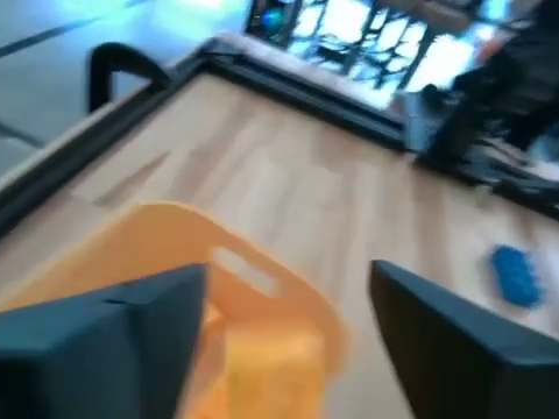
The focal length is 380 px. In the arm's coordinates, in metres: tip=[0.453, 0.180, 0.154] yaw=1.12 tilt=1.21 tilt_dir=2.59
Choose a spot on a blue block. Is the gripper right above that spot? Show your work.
Blue block: pixel (521, 290)
Going straight down, the gripper lands: below the image
Offset right in the image ≈ 0.295 m
Offset up in the image ≈ 0.155 m
Image right, in the arm's axes = (cos(yaw), sin(yaw)) = (cos(1.12), sin(1.12)) = (0.436, 0.900)
Image up, in the arm's axes = (-sin(yaw), cos(yaw)) = (-0.900, 0.436)
Move = offset right × image right + offset up × image up = 0.295 × (0.436, 0.900) + 0.155 × (-0.900, 0.436) = (-0.011, 0.333) m
Target = tip + move = (0.453, 0.180) + (-0.011, 0.333) = (0.442, 0.513) m
Length of the move = √((-0.011)² + 0.333²) = 0.333 m
Lined up (within 0.02 m)? 0.333 ≥ 0.02, so no
